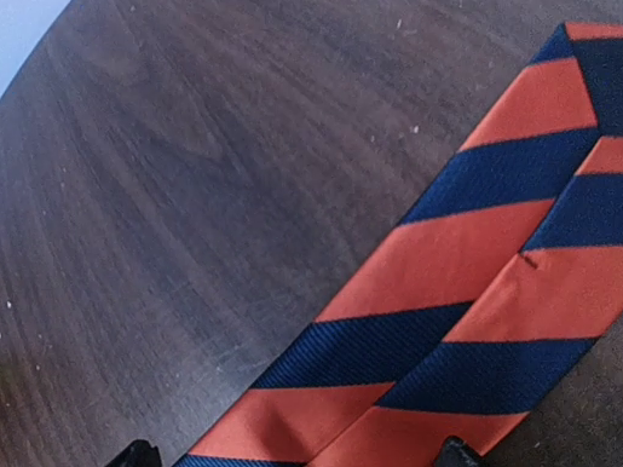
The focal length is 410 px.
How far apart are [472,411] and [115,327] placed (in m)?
0.136

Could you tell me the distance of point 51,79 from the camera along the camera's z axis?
23.2 cm

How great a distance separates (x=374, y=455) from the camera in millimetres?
100

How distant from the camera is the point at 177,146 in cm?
16.0

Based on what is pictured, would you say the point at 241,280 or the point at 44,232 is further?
the point at 44,232

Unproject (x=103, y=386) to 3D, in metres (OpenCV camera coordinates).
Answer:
(-0.087, 0.064, 0.148)

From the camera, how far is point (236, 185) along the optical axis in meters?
0.144

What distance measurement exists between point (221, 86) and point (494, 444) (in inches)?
6.25

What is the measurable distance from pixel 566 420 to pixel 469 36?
4.80 inches

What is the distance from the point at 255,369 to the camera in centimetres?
12.4

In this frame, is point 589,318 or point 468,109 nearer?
point 589,318

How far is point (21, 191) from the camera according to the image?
21.1cm

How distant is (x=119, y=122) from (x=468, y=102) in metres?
0.158

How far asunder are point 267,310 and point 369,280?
0.035 m

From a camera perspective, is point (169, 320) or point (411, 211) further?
point (169, 320)

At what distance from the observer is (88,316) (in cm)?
16.0

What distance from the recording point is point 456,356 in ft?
0.327

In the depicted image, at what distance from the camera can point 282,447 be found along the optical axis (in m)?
0.111

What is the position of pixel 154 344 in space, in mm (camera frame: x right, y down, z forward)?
(-59, 41, 142)

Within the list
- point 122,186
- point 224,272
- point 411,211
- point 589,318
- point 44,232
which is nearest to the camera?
point 589,318

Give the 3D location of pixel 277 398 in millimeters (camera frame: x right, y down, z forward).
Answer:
(-10, 49, 116)

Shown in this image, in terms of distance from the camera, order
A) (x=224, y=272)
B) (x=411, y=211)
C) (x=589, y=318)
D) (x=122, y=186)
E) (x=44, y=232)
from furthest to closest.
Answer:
(x=44, y=232), (x=122, y=186), (x=224, y=272), (x=411, y=211), (x=589, y=318)

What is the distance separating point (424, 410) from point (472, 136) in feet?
0.257
